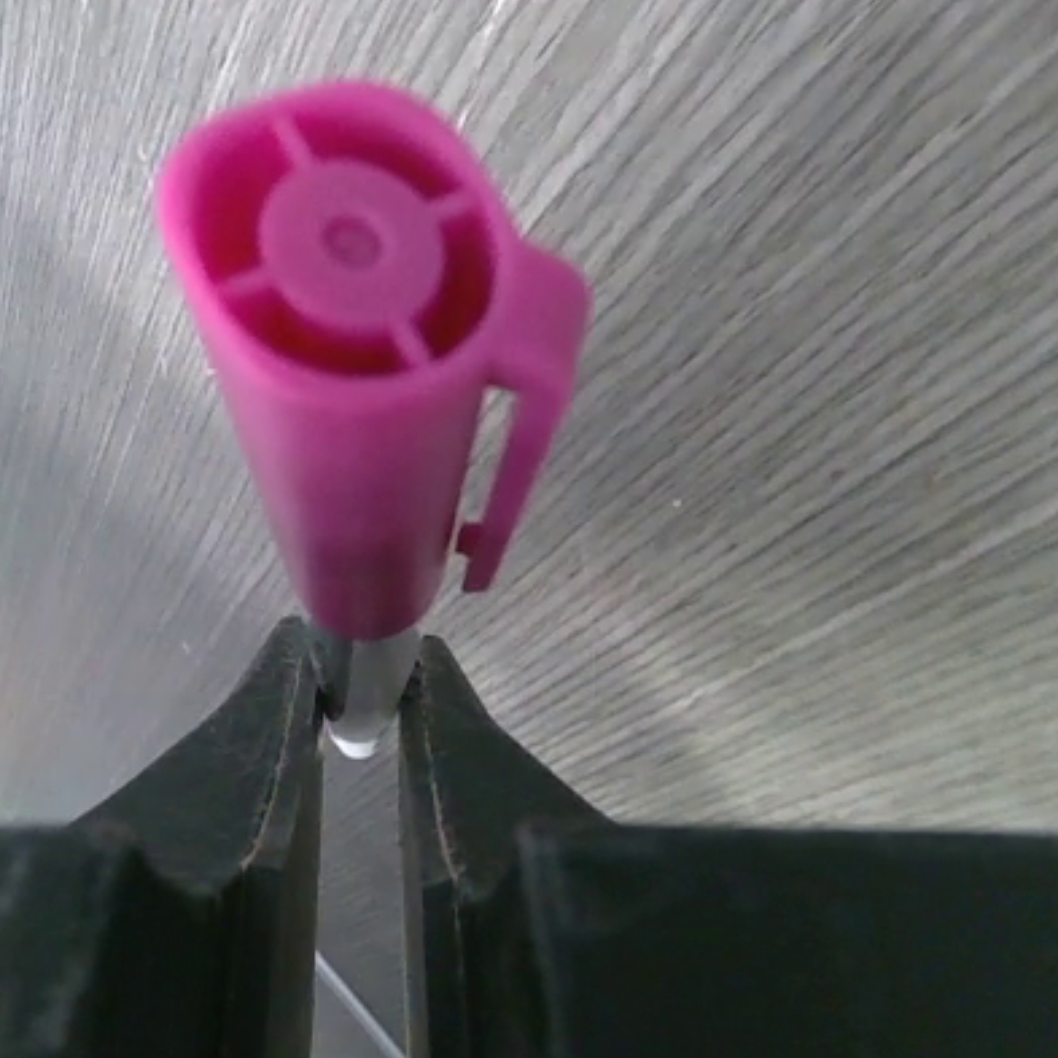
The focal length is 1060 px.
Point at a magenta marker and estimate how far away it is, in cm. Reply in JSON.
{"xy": [354, 262], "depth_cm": 5.8}
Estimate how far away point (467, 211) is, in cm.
6.0
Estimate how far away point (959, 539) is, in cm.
11.5
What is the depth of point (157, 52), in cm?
17.3
